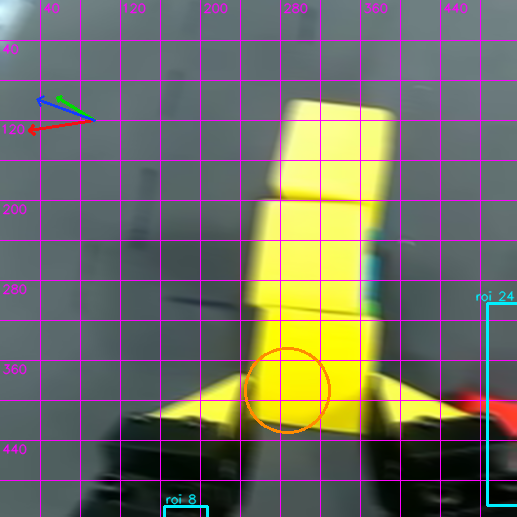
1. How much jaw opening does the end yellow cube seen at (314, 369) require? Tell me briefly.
Looks like 1.2 inches.
